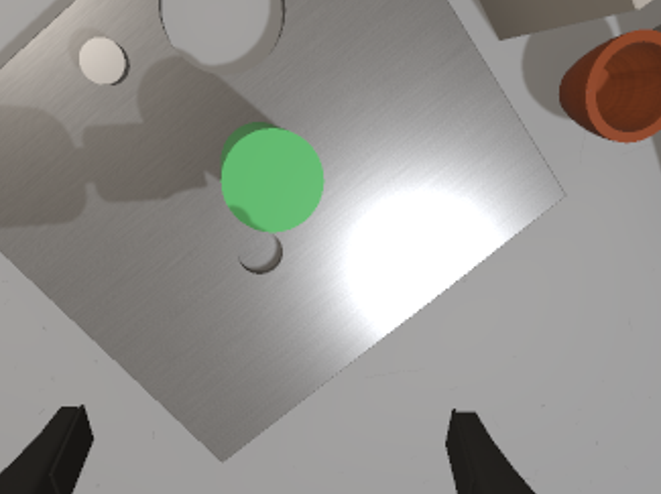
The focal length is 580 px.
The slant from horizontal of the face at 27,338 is 0 deg.
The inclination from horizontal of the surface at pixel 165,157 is 0 deg.
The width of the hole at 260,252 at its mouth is 0.02 m.
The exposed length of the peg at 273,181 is 0.07 m.
